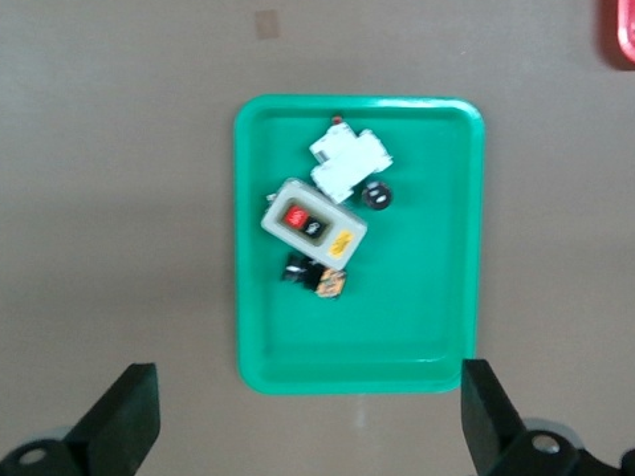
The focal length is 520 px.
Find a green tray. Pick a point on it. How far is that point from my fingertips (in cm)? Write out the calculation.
Where the fingertips would meet: pixel (312, 370), depth ≈ 16.4 cm
Green tray: pixel (398, 333), depth ≈ 59.4 cm
Forward = object depth − fingertip depth = 59.4 − 16.4 = 43.0 cm
Right of the fingertips ≈ 7.2 cm
Down from the fingertips ≈ 11.9 cm
Distance = √(forward² + right² + down²) = √(43.0² + 7.2² + 11.9²) = 45.2 cm
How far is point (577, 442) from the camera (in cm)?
62.8
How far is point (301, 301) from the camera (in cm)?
58.4
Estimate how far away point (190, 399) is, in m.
0.59
